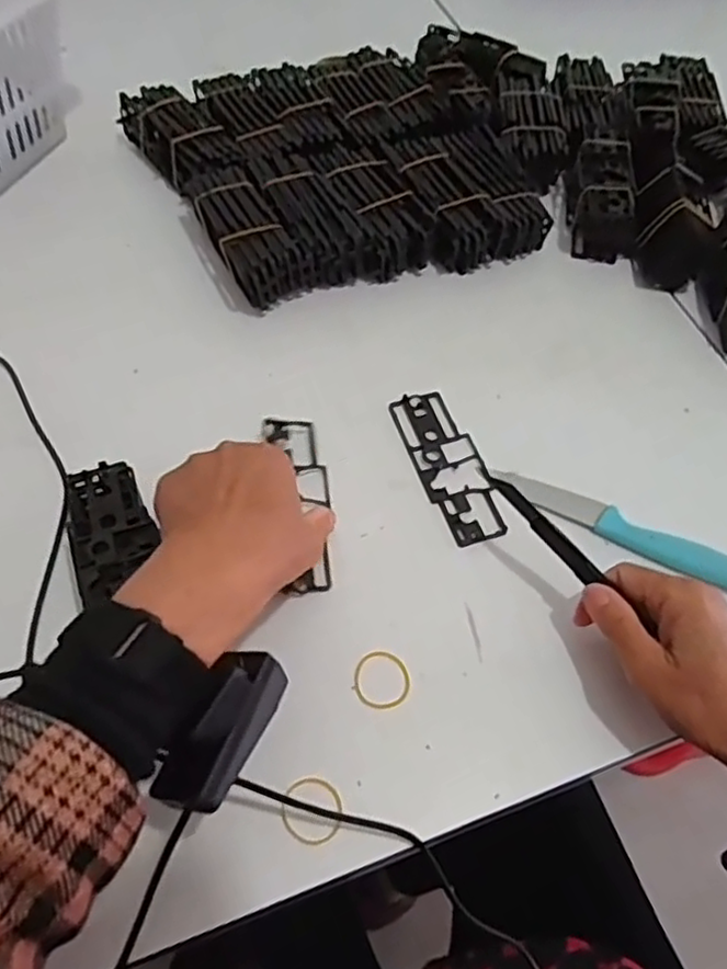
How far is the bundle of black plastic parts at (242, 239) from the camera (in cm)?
56.8
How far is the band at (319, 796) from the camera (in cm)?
36.4
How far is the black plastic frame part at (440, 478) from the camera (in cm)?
49.1
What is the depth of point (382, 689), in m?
0.400
